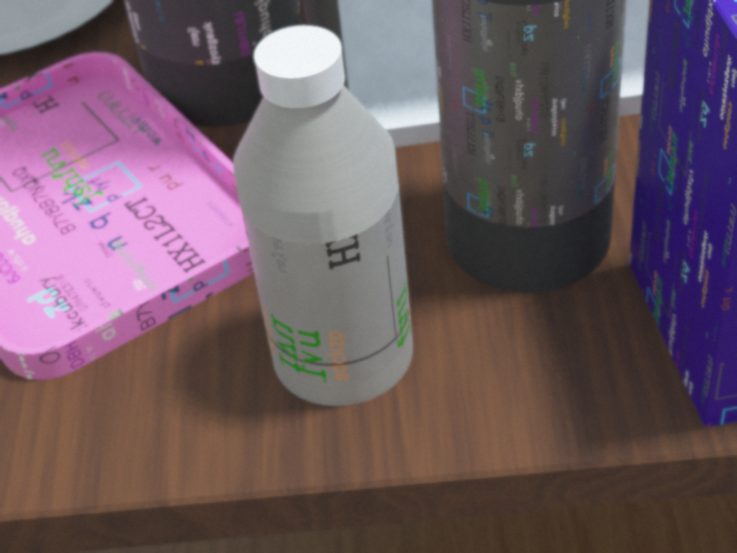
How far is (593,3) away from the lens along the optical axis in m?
0.479

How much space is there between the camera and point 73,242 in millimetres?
623

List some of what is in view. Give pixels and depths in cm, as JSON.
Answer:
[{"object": "bottle", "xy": [324, 225], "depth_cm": 47.0}]

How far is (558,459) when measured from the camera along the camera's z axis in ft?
1.686

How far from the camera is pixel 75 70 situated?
0.709 metres

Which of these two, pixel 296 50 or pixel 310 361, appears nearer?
pixel 296 50

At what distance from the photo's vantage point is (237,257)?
590mm

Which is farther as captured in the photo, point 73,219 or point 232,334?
point 73,219

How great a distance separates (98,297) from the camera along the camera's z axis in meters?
0.595

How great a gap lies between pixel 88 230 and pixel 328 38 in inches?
8.61

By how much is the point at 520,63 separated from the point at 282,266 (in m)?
0.117

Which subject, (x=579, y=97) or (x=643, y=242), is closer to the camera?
(x=579, y=97)

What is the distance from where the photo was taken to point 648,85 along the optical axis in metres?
0.508

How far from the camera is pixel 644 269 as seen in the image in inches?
22.10

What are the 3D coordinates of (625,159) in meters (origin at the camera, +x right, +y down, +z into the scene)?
(0.125, -0.057, 0.636)

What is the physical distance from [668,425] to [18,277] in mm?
303

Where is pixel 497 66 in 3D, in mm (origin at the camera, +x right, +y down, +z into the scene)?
(49, -80, 495)

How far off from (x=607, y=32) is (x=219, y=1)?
214 mm
